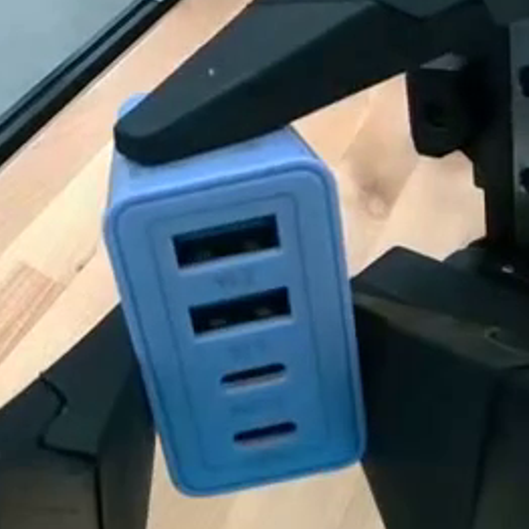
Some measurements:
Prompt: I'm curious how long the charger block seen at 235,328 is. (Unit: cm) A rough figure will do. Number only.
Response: 4

